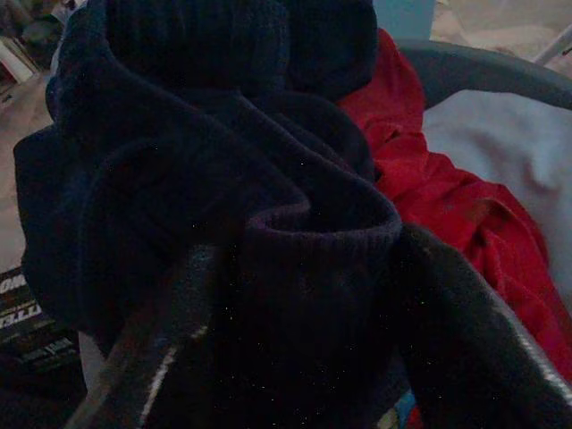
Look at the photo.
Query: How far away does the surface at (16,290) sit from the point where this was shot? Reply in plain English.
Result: Along the camera's viewing axis, the surface at (16,290) is 29.3 in out.
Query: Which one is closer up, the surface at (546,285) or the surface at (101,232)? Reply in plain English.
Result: The nearer to the camera, of the surface at (546,285) and the surface at (101,232), is the surface at (101,232).
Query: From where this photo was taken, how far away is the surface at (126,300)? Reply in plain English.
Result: The surface at (126,300) has a depth from the camera of 4.4 in.
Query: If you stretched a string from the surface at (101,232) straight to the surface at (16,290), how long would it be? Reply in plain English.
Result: The surface at (101,232) and the surface at (16,290) sit about 32.3 in from each other.
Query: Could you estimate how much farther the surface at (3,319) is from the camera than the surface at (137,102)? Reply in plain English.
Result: The additional distance from the camera to the surface at (3,319), beyond the surface at (137,102), is 23.1 in.
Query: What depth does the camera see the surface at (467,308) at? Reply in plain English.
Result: Measured from the camera, the surface at (467,308) is 2.4 in away.
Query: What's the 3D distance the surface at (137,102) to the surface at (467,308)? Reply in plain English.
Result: The 3D distance between the surface at (137,102) and the surface at (467,308) comes to 4.3 in.
